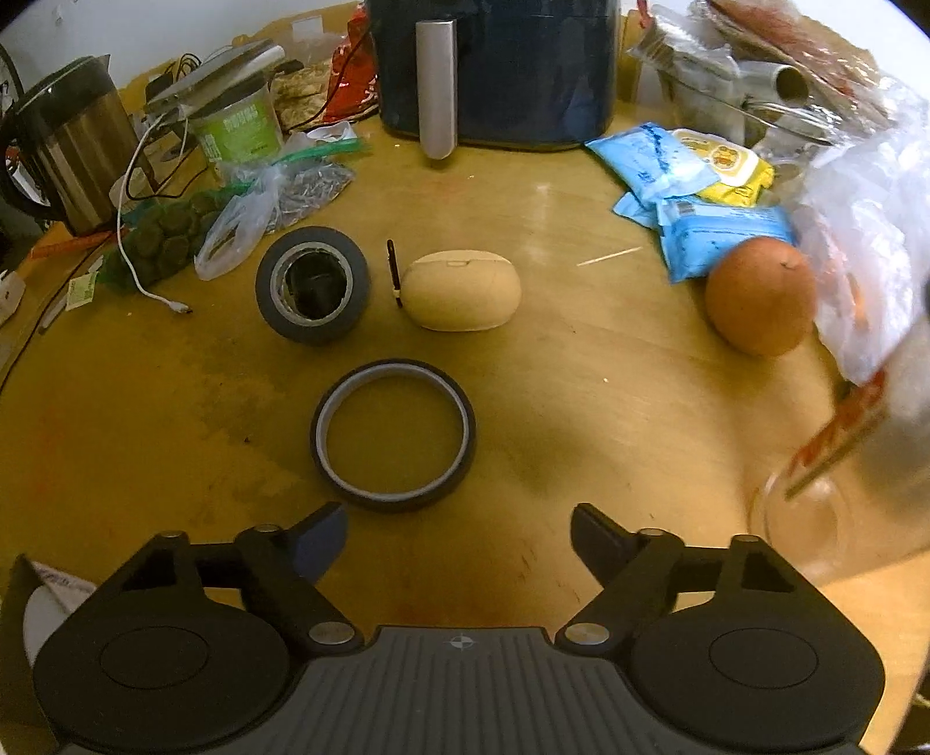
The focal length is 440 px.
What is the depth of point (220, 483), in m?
0.225
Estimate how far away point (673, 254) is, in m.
0.279
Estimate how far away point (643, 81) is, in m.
0.464
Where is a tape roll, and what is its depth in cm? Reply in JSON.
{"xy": [414, 499], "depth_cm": 20.6}
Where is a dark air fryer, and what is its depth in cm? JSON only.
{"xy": [521, 74], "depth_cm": 30.8}
